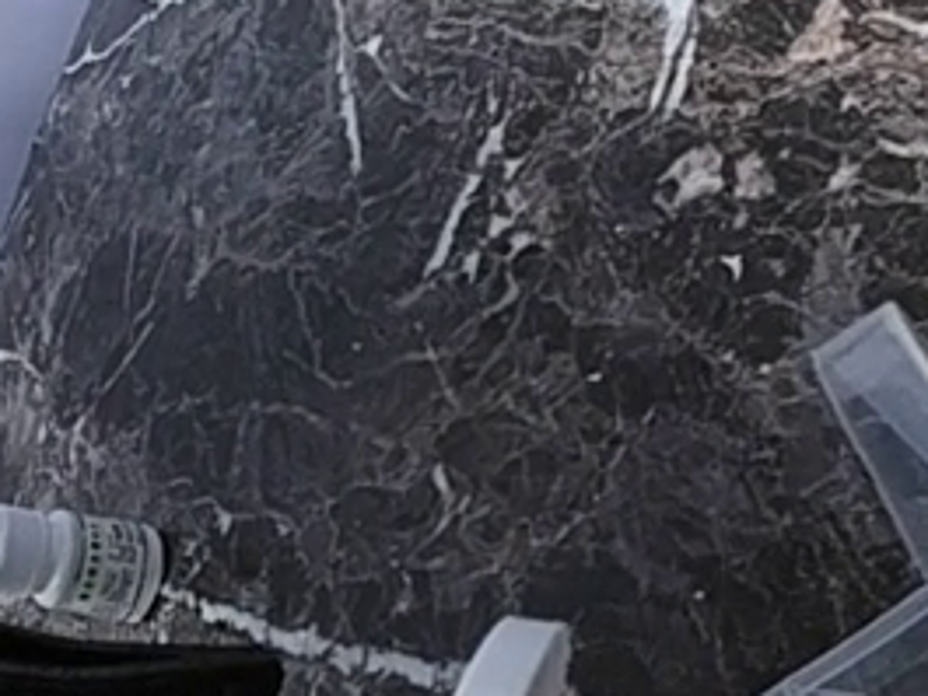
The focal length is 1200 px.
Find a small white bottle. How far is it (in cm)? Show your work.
Pixel: (82, 564)
Edges: (59, 611), (81, 516)
Apparent size = √((81 - 59)² + (611 - 516)²) = 98 px
Real size ≈ 2.8 cm
Depth = focal length × real size / apparent size = 1200 × 2.8 / 98 = 34.3 cm
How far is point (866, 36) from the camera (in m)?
0.188
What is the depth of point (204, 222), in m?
0.396
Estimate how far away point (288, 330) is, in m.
0.326
